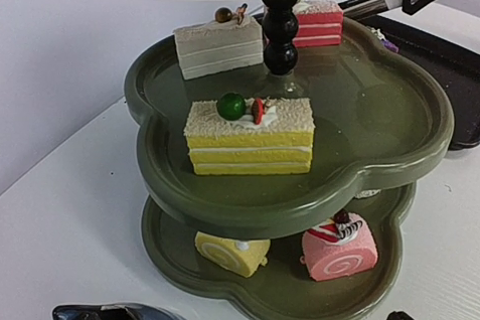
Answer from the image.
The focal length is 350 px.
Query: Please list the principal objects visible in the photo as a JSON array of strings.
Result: ["two-tier green tray stand", "yellow layer cake", "white layer cake", "pink layer cake", "yellow roll cake", "pink roll cake", "black tray"]
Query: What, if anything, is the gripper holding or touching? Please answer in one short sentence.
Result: The gripper does not appear to be holding or touching anything.
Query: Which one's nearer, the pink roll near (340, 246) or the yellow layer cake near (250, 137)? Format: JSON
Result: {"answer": "yellow layer cake"}
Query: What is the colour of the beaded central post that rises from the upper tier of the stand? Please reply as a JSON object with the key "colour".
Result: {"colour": "black"}
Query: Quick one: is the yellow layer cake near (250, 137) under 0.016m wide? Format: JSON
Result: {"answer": false}
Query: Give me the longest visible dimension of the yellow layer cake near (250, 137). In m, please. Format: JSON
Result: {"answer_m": 0.065}
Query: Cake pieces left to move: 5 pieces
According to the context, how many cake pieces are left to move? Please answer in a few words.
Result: 5 pieces
